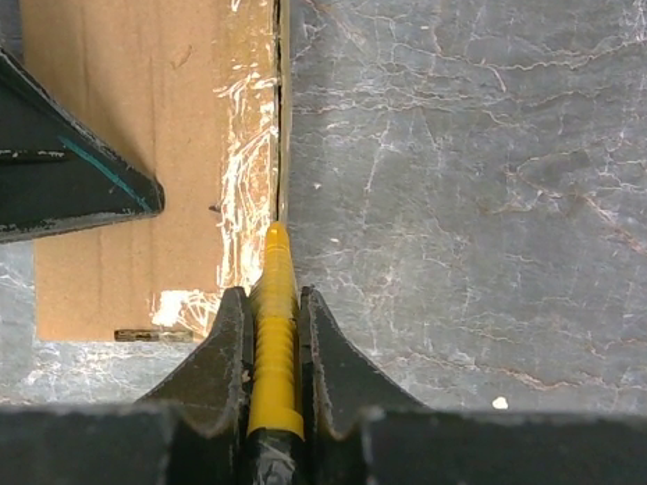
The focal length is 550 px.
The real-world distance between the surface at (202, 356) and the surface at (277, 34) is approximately 5.2 inches.
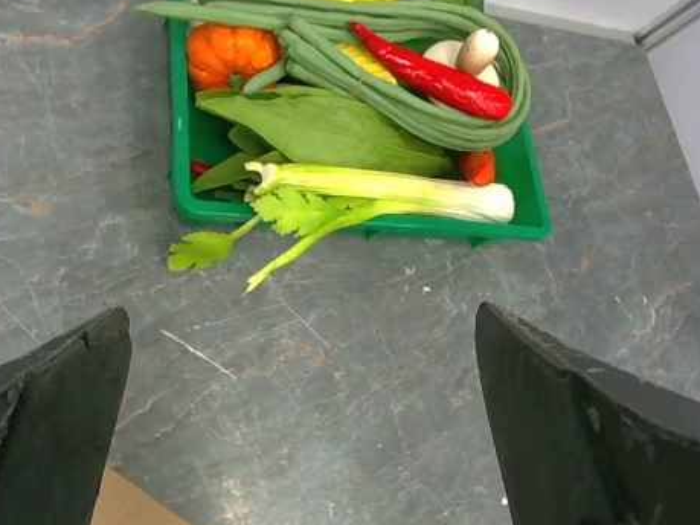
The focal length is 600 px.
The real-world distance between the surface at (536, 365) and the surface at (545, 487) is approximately 0.8 inches.
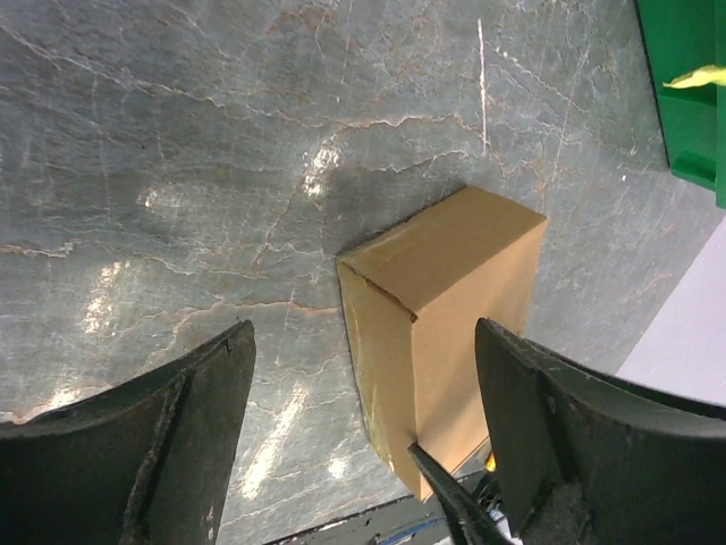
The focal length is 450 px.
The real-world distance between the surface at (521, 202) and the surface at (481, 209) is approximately 3.1 inches.
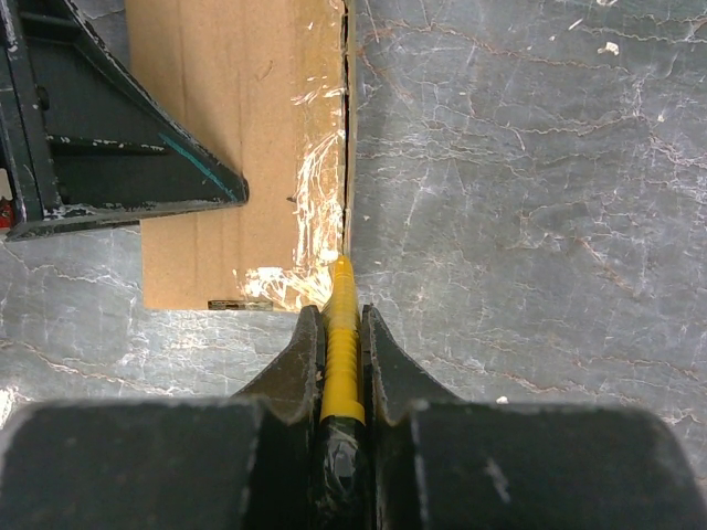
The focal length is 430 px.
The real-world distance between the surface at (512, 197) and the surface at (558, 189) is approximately 1.0 inches.
